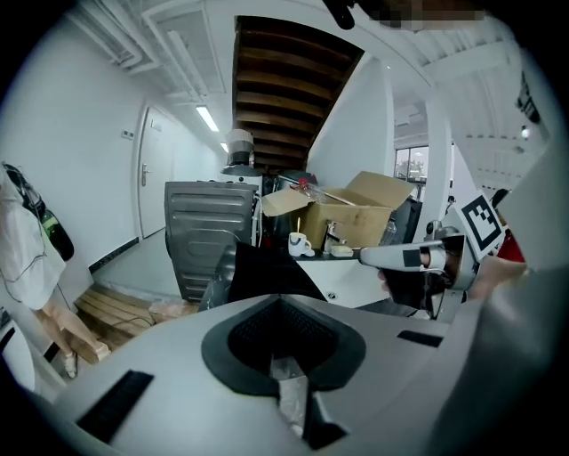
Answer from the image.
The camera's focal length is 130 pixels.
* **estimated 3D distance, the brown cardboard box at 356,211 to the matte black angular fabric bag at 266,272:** 58.4 centimetres.
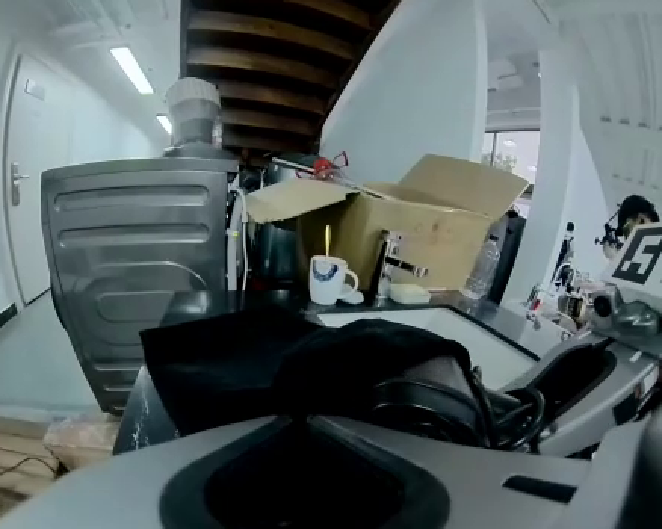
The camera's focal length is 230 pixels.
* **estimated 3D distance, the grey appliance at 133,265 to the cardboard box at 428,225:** 80.6 centimetres.
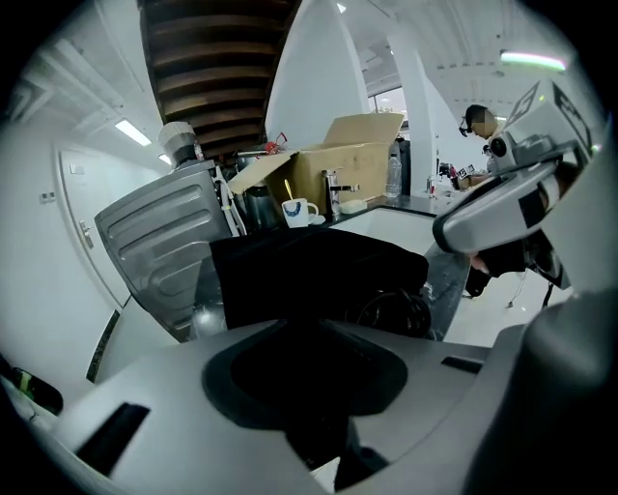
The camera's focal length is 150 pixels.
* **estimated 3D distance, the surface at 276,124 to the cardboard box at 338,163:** 191.0 centimetres.
